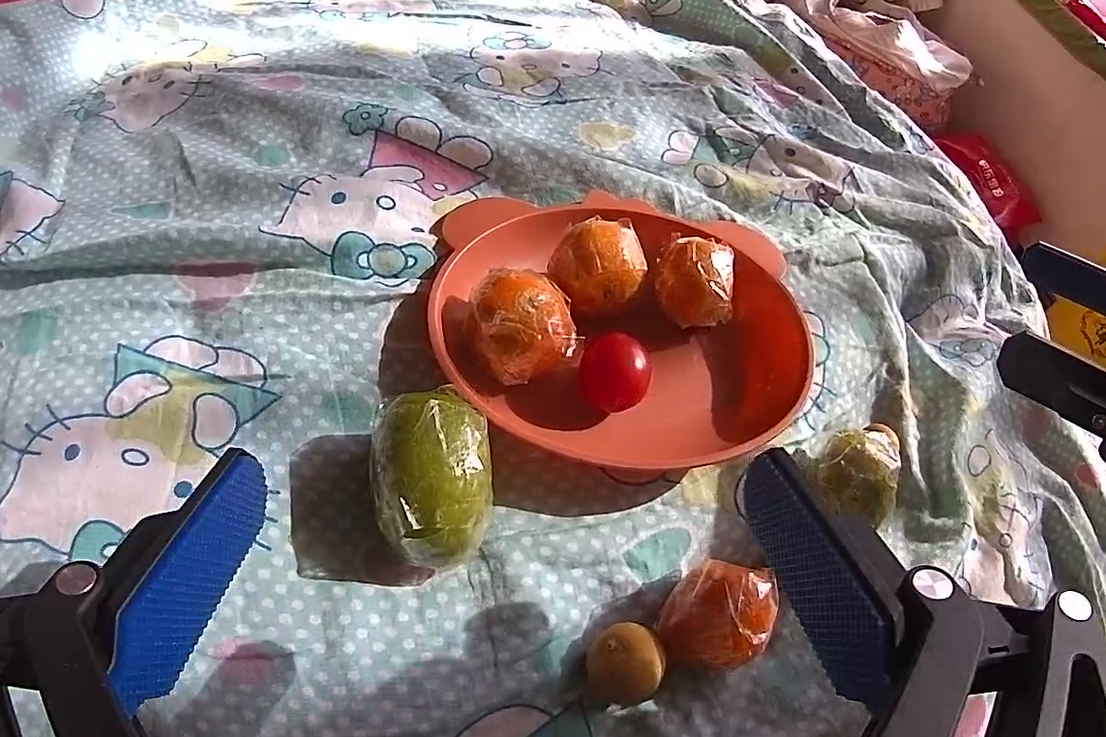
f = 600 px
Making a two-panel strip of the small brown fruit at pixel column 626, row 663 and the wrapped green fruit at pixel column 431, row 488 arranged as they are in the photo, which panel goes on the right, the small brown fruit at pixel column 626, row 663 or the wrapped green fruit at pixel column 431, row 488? the small brown fruit
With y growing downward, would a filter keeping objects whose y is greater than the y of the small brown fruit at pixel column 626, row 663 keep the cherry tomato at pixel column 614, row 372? no
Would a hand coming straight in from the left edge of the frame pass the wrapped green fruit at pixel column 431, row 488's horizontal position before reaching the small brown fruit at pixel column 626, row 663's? yes
